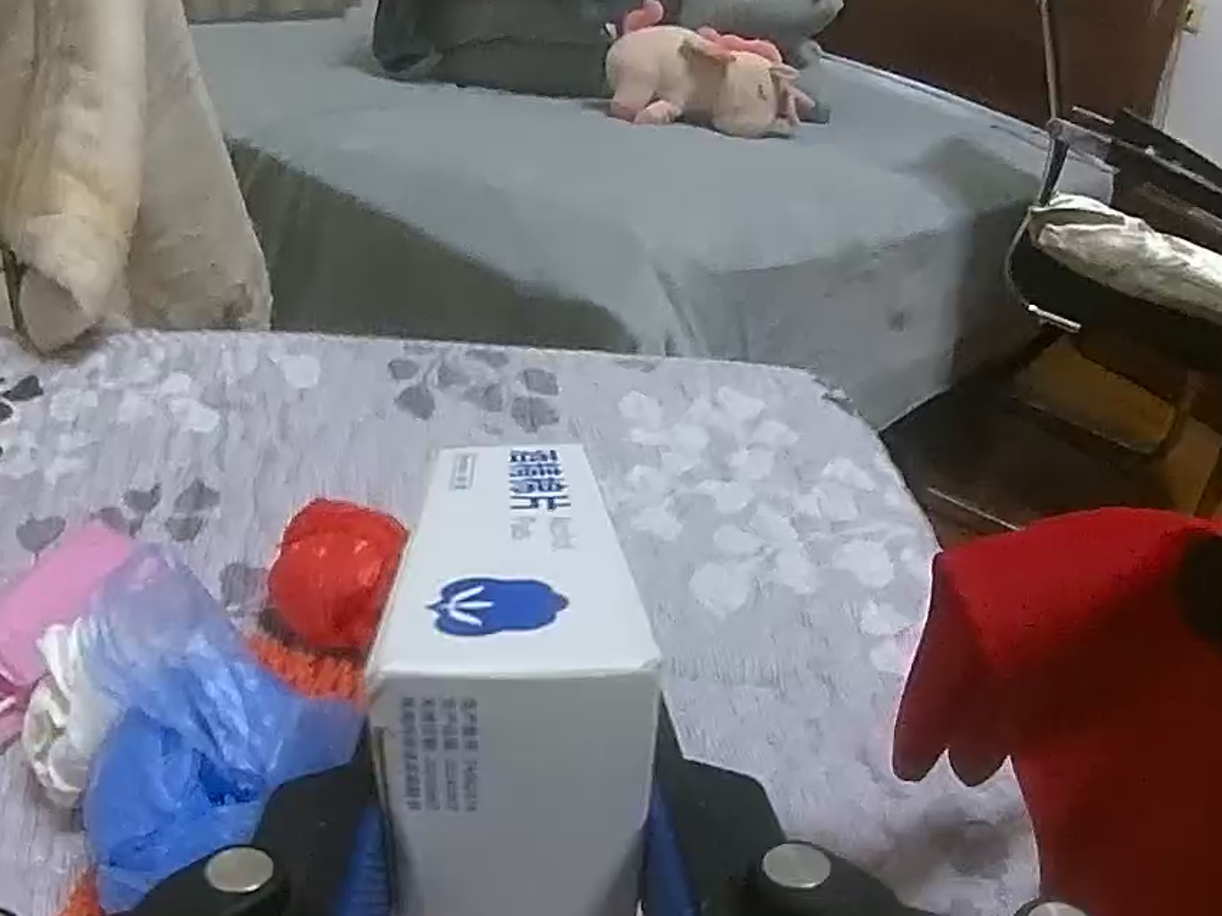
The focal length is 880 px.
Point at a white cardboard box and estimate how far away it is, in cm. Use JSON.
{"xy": [516, 653], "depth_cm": 8.9}
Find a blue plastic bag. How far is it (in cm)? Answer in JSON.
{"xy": [213, 731], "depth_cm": 19.1}
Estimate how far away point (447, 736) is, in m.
0.087
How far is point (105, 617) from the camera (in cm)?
20.1
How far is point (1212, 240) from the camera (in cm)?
118.8
